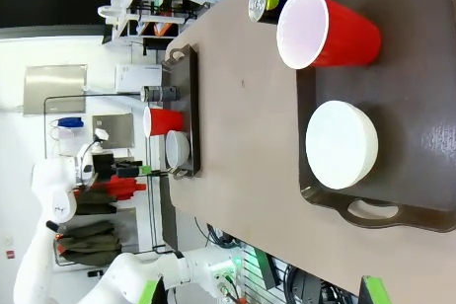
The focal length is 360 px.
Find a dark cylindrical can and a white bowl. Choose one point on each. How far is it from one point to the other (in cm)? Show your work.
Dark cylindrical can: at (266, 2), depth: about 44.0 cm
White bowl: at (342, 136), depth: about 43.2 cm
Difference in the image plane: about 20.9 cm
Depth difference = 44.0 - 43.2 = 0.8 cm
Straight-line distance = sqrt(difference in the image plane^2 + depth difference^2) = sqrt(20.9^2 + 0.8^2) = 20.9 cm
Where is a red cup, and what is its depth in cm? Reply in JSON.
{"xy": [335, 37], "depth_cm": 36.1}
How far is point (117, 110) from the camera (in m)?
4.462
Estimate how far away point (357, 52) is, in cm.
40.0
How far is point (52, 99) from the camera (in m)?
4.072
